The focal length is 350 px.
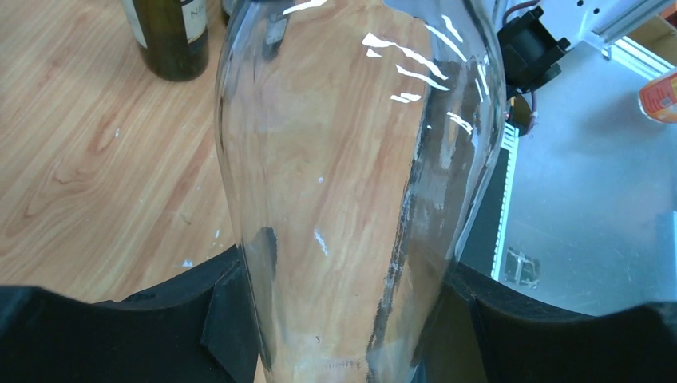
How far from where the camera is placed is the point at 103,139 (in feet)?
1.17

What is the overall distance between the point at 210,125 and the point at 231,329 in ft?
1.17

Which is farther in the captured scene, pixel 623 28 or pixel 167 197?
pixel 623 28

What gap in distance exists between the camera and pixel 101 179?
0.35 meters

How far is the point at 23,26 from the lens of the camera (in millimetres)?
365

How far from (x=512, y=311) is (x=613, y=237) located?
0.62m

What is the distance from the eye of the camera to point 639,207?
58.2 centimetres

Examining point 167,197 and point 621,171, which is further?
point 621,171

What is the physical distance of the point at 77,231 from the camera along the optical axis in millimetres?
328

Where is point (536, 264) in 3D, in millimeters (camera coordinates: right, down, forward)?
(269, 97, 480)

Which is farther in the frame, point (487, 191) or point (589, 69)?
point (589, 69)

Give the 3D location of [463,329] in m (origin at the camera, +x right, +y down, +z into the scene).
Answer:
(0.027, 0.030, 0.077)

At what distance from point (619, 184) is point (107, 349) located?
740 millimetres

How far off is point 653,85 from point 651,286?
38.7 centimetres

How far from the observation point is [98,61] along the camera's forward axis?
0.38m

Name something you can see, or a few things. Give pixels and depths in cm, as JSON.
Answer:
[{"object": "dark labelled bottle", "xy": [172, 36], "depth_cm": 32.9}]

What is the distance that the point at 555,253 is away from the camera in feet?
1.63

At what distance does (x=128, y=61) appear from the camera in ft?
1.27
